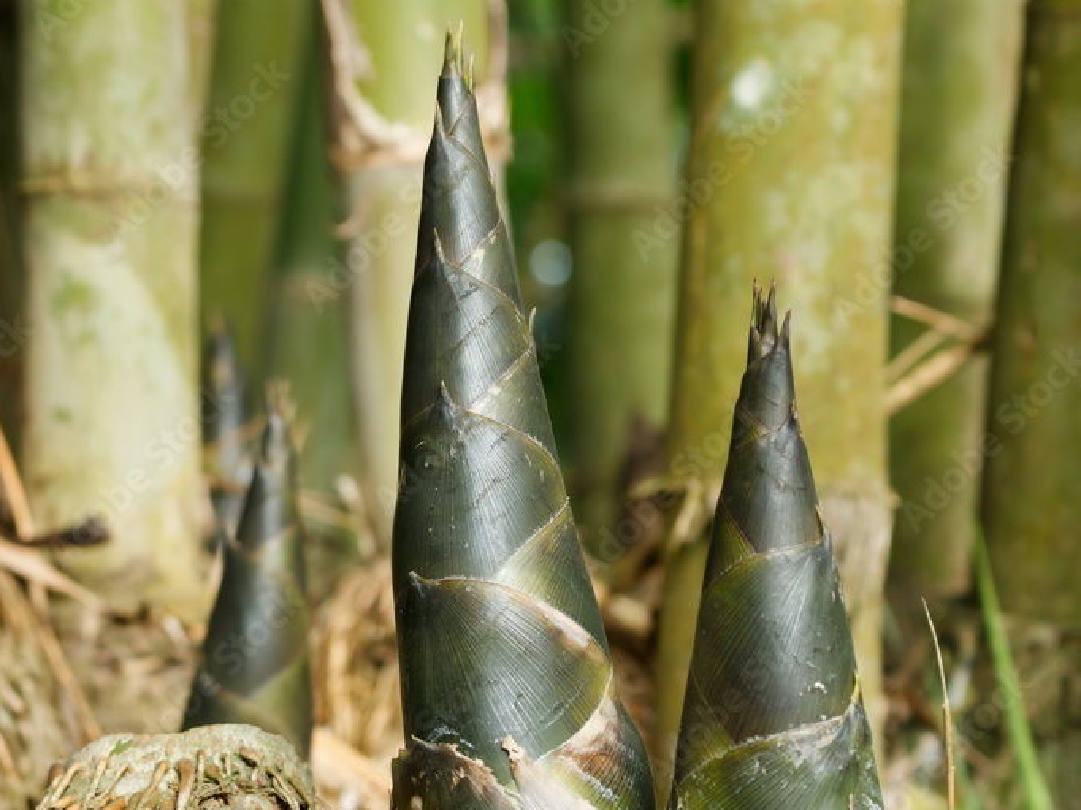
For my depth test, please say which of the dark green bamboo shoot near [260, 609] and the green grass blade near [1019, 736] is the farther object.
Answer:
green grass blade
